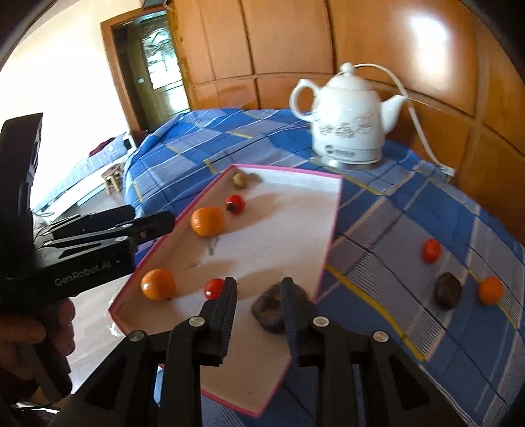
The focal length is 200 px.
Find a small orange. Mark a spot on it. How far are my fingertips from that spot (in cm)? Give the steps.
Where the fingertips would meet: pixel (260, 284), depth ≈ 12.9 cm
Small orange: pixel (206, 221), depth ≈ 23.8 cm
Ahead = object depth - fingertip depth = 23.8 - 12.9 = 10.9 cm
Right of the fingertips ≈ -6.3 cm
Down from the fingertips ≈ -4.6 cm
Straight-line distance = sqrt(ahead^2 + right^2 + down^2) = sqrt(10.9^2 + (-6.3)^2 + (-4.6)^2) = 13.4 cm
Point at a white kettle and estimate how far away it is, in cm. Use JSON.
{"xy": [350, 120], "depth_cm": 27.1}
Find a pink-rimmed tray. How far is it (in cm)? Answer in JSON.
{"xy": [281, 235], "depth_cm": 24.5}
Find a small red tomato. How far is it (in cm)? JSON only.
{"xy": [430, 249], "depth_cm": 17.4}
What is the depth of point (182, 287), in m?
0.209
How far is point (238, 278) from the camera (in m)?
0.210
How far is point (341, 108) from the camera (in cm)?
27.1
